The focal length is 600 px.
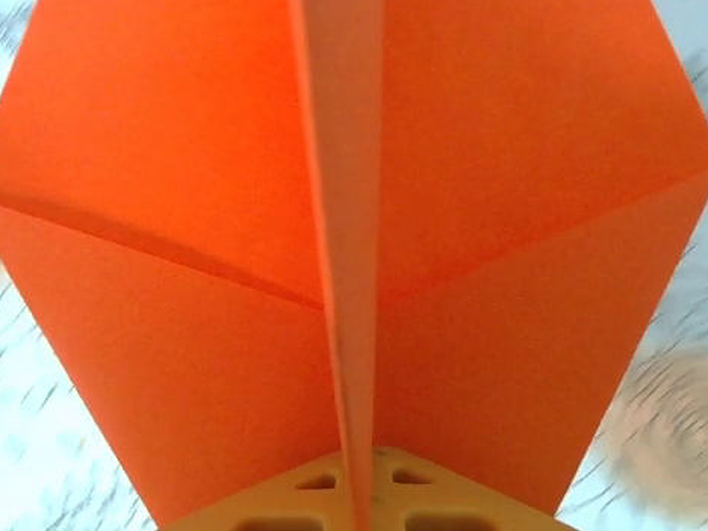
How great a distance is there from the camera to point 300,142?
0.247ft

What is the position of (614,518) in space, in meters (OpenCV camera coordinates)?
(0.060, 0.058, 0.135)

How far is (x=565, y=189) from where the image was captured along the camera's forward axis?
0.08 m

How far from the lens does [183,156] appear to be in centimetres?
7.7

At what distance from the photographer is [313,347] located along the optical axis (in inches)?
3.06

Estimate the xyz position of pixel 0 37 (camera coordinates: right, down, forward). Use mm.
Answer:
(-92, -60, 155)

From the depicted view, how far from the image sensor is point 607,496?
0.445 feet

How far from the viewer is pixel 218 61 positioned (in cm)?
7.5

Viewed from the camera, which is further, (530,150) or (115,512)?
(115,512)

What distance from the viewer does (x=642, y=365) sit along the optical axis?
0.13m

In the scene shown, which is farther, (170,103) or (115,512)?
(115,512)

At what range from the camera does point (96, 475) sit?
15.3 centimetres

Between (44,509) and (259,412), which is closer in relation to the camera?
(259,412)

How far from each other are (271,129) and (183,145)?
1.2 centimetres

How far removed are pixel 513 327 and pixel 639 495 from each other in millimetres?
84

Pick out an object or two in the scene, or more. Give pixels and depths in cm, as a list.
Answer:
- paper plane (176, 174): 7.7 cm

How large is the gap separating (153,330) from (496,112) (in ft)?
0.17

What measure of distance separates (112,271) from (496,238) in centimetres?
5.0
